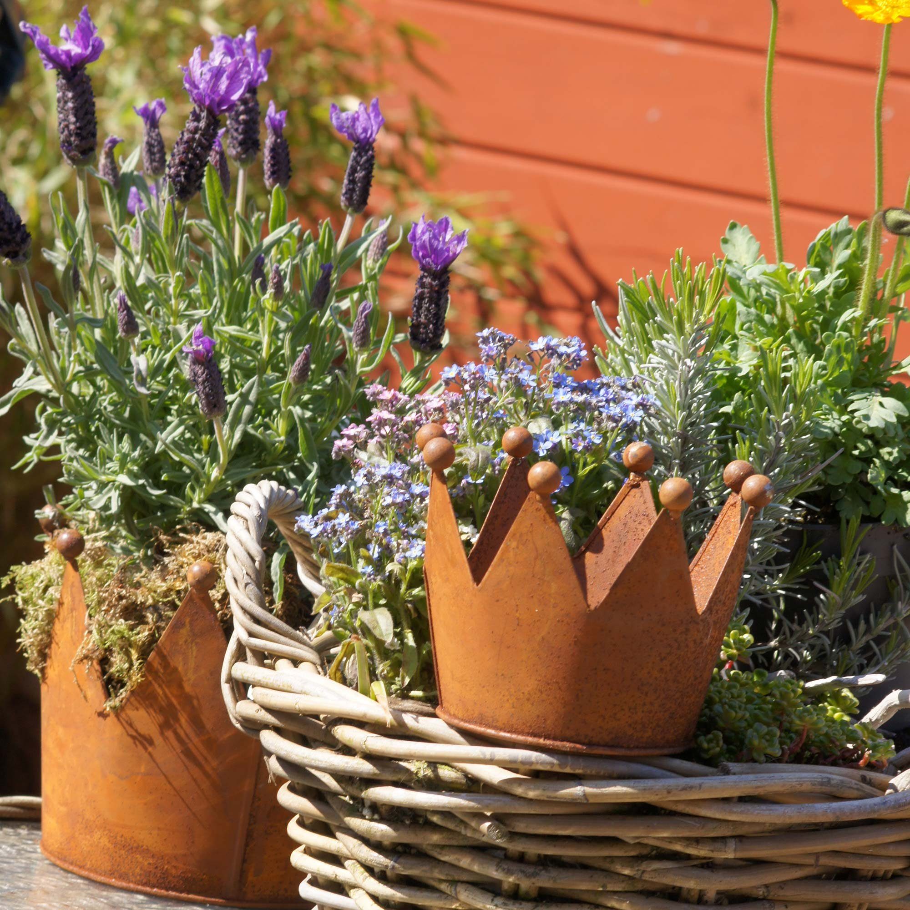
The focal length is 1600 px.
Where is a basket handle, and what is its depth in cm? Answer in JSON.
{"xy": [250, 586], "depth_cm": 64.6}
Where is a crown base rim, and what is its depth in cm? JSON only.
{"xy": [556, 742], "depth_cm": 57.2}
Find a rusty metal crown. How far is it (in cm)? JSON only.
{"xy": [580, 607], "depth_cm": 56.7}
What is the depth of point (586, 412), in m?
0.658
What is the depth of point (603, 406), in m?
0.649
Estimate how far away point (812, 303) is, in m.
0.719
